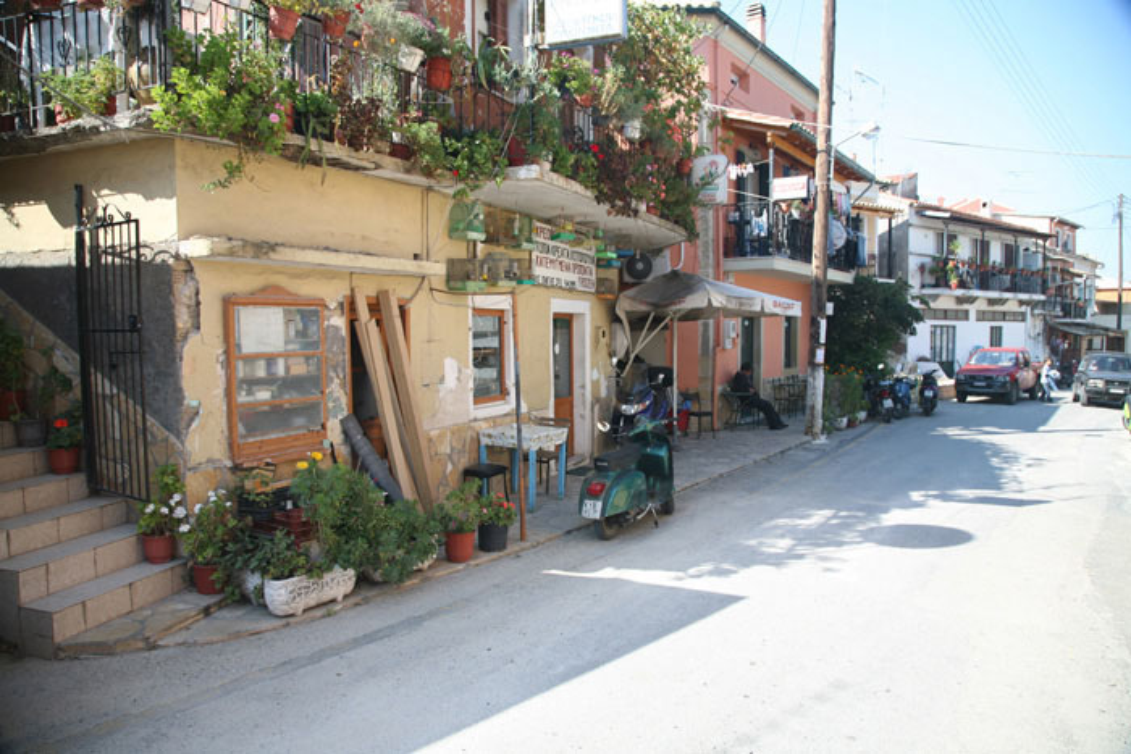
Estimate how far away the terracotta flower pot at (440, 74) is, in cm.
754.3
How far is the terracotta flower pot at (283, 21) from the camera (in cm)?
608.6
